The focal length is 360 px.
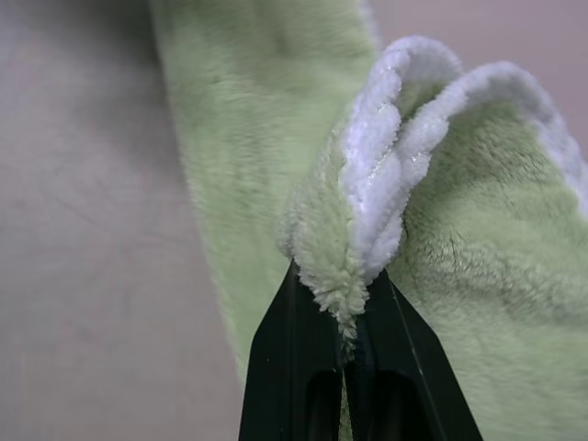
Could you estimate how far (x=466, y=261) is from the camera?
0.308ft

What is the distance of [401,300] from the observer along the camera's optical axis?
0.067 m

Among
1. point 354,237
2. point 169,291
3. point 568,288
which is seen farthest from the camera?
point 169,291

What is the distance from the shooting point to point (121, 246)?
0.534 ft

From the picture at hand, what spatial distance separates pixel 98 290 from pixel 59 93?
0.095 meters

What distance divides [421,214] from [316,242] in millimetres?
46

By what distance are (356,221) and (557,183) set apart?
0.228ft

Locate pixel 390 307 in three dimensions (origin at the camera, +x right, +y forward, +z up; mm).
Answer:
(19, 66, -16)

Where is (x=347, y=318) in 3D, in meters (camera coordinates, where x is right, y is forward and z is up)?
(0.011, 0.065, -0.018)

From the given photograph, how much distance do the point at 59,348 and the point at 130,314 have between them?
0.029 m

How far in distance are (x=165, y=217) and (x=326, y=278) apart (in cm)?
12.0

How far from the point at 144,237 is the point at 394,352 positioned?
134mm

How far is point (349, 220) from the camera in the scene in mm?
66

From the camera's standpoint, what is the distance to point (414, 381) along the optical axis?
0.190 feet

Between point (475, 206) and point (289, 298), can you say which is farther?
point (475, 206)

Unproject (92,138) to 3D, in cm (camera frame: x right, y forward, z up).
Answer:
(-9.2, 16.9, 3.9)

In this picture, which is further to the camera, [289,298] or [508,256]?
[508,256]

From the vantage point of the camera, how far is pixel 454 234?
3.79 inches

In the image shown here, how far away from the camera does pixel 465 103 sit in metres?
0.085

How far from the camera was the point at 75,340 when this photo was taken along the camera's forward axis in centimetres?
14.8

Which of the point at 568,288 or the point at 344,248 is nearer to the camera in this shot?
the point at 344,248

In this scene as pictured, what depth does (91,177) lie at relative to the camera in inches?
6.53

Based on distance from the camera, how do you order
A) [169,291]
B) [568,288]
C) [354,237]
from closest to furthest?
[354,237] < [568,288] < [169,291]
